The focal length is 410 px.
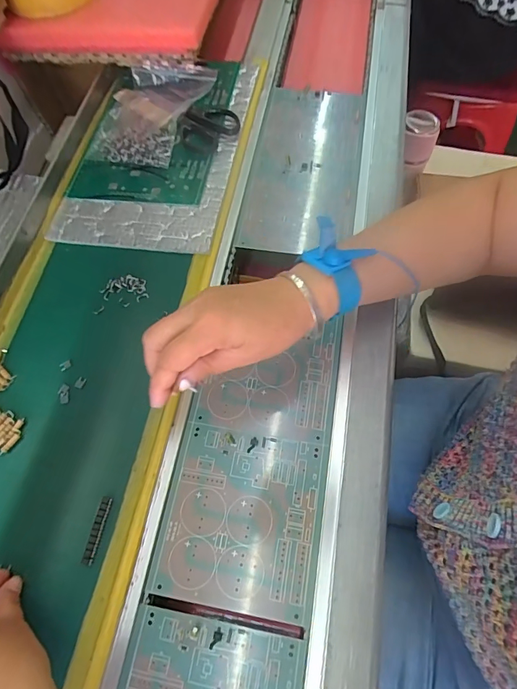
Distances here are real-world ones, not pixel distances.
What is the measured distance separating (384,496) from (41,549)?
0.264 metres

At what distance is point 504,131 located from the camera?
1067 millimetres

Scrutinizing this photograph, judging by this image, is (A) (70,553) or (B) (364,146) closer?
(A) (70,553)

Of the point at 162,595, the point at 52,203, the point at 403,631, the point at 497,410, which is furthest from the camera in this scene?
the point at 52,203

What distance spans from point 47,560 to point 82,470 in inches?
2.63

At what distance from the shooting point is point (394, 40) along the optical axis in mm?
550

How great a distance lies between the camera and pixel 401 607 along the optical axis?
0.407 m

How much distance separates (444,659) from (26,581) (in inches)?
14.78

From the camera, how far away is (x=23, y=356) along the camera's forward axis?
0.385 m

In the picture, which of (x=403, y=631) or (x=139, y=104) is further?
(x=139, y=104)

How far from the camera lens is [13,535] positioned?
313mm

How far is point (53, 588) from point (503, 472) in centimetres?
33.5

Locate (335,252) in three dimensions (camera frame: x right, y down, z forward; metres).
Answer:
(0.056, -0.068, 0.300)

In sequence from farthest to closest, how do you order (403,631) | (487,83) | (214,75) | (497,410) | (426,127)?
(487,83) → (426,127) → (214,75) → (403,631) → (497,410)

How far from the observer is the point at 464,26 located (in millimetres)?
844

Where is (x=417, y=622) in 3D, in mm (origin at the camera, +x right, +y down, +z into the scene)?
(155, 271, 400)

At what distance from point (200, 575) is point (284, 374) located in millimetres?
174

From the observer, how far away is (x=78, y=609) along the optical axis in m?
0.289

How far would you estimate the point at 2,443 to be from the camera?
343 mm

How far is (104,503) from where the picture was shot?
1.033 feet

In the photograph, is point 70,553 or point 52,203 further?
point 52,203

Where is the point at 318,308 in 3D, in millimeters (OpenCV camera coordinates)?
(44, -26, 296)

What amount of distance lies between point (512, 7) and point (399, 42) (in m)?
0.466
